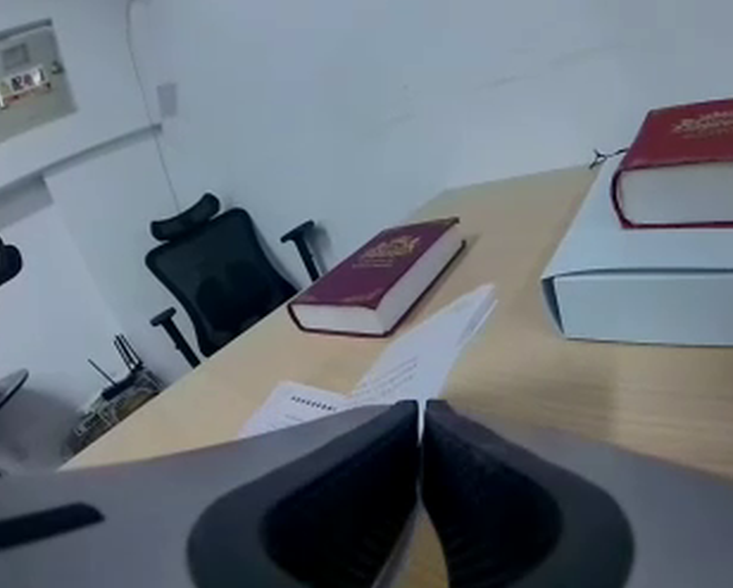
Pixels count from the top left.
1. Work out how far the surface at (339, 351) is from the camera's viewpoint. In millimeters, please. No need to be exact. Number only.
408
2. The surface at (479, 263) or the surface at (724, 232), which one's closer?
surface at (724, 232)
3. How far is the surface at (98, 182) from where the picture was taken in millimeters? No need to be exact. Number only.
1541
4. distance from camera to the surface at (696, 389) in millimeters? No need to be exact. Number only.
166
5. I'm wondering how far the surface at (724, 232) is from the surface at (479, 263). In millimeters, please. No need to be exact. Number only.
296
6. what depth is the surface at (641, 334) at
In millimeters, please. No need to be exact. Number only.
212
